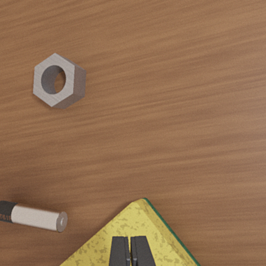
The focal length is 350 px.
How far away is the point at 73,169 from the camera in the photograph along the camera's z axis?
11.84 inches

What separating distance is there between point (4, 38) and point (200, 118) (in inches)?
7.93

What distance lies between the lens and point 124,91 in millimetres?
287

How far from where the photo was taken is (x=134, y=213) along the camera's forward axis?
25.1 centimetres

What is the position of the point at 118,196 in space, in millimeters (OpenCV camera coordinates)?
(-12, 51, 286)

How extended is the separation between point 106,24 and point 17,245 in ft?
0.696

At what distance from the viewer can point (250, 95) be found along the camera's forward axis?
0.833ft

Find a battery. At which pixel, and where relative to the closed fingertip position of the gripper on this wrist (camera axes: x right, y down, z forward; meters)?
(31, 216), offset (-0.083, 0.020, 0.136)

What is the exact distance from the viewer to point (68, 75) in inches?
11.12

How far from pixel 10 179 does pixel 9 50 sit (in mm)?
122

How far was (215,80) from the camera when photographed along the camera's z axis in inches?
10.34

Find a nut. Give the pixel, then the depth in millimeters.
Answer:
[49, 76], 301 millimeters

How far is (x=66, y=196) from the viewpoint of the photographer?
0.302 meters

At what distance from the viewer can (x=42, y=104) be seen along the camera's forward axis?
31.4 centimetres

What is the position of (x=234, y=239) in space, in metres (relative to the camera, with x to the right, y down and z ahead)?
(0.071, 0.075, 0.254)

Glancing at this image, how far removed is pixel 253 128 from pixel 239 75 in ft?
0.130
